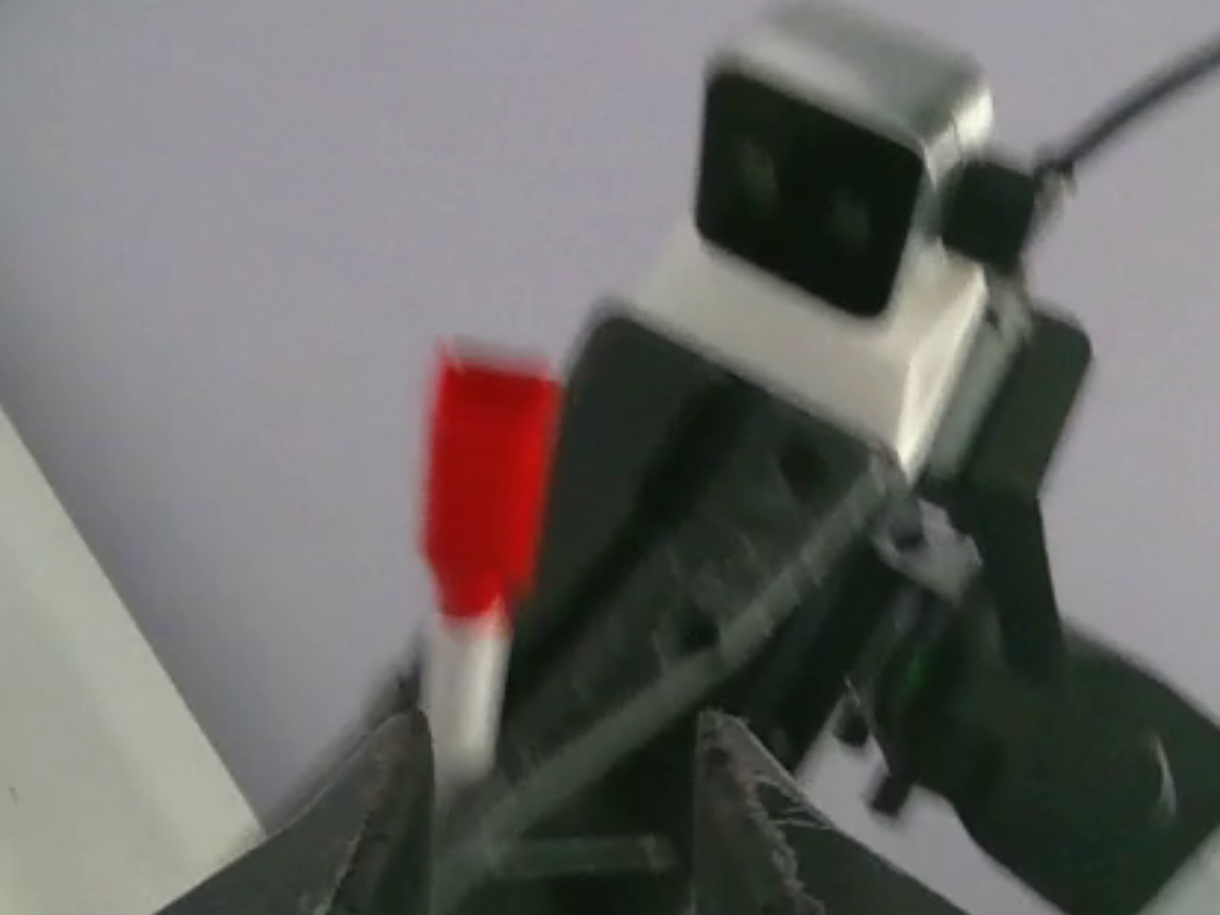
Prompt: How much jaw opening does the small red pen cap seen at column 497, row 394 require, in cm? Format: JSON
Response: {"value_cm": 1.3}

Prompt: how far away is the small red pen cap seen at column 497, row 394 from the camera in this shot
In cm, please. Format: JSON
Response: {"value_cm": 13.6}

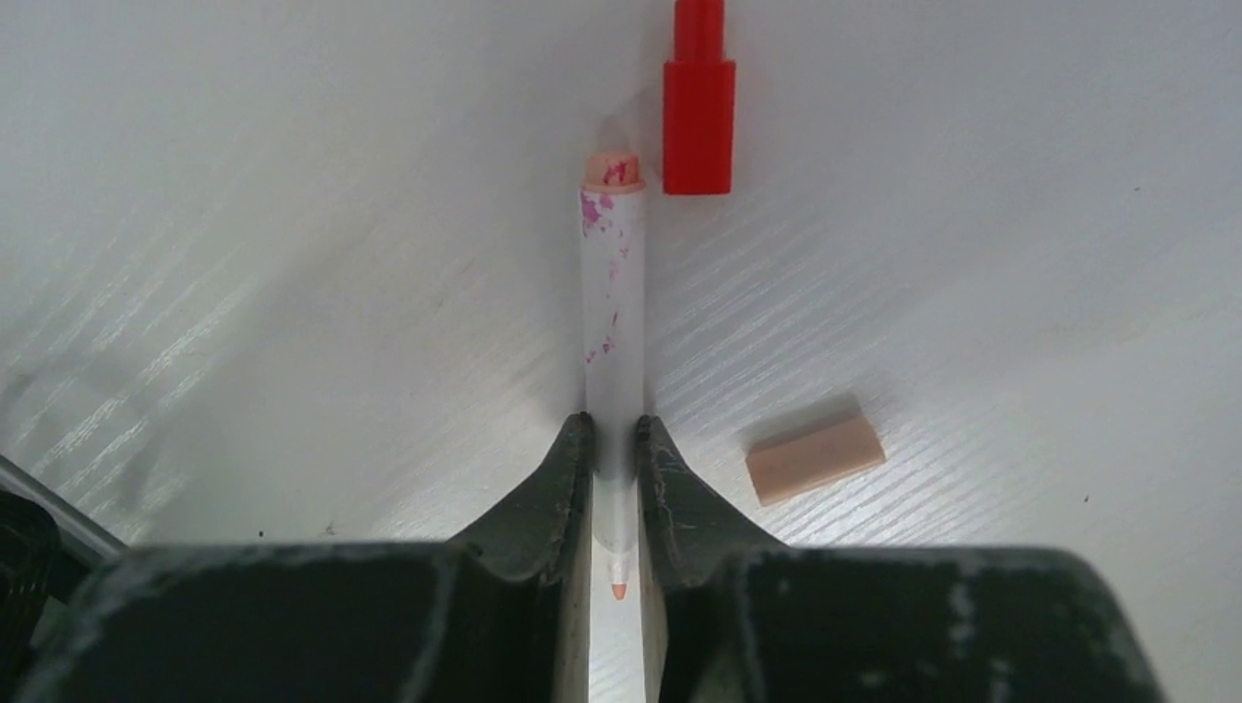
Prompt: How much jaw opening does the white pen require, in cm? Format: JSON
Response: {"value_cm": 1.3}

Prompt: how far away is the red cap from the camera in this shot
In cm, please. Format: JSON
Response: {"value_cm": 11.0}

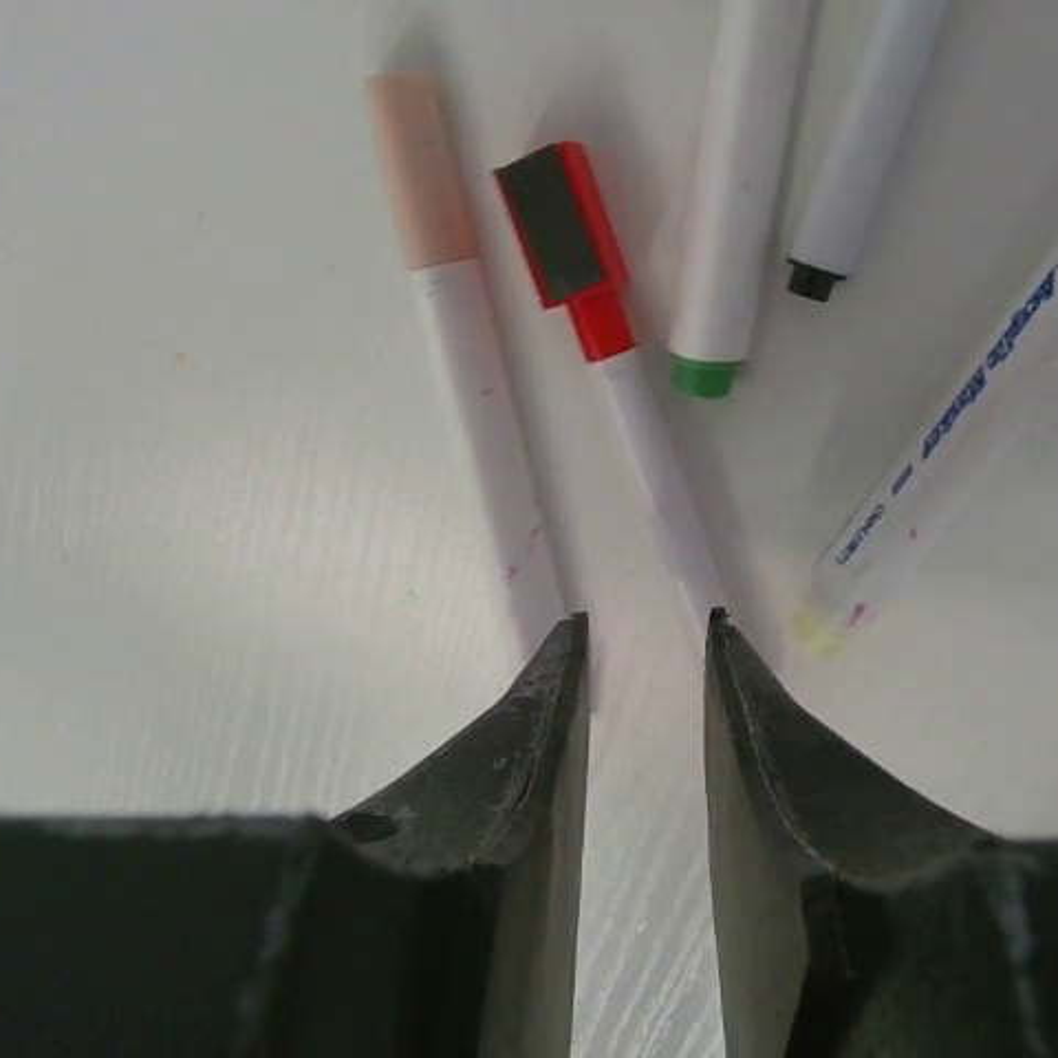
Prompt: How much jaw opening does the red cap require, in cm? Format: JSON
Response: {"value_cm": 1.5}

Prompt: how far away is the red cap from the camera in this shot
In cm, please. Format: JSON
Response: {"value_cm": 15.0}

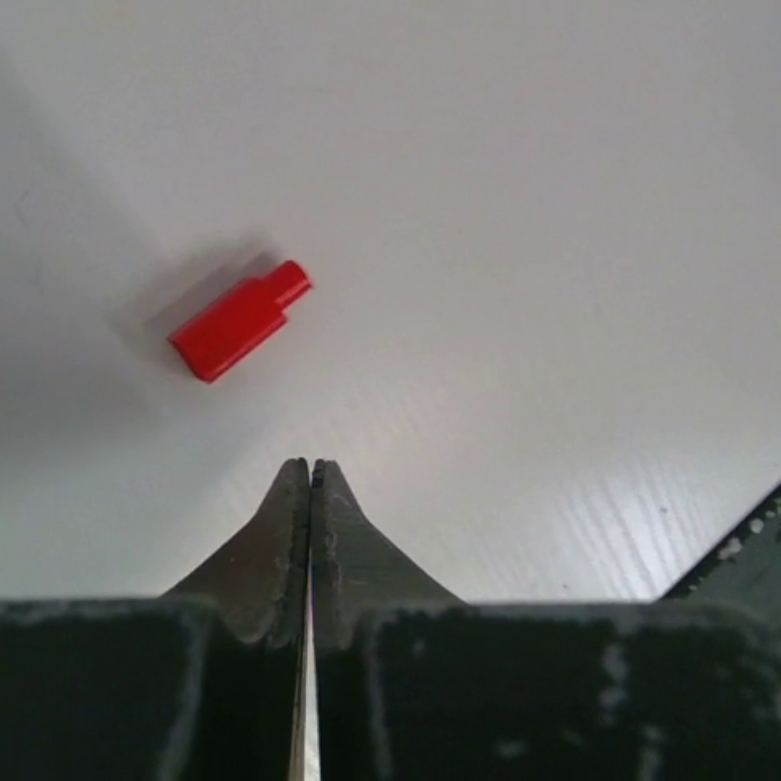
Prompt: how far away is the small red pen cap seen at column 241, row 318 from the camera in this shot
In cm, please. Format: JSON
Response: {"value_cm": 15.7}

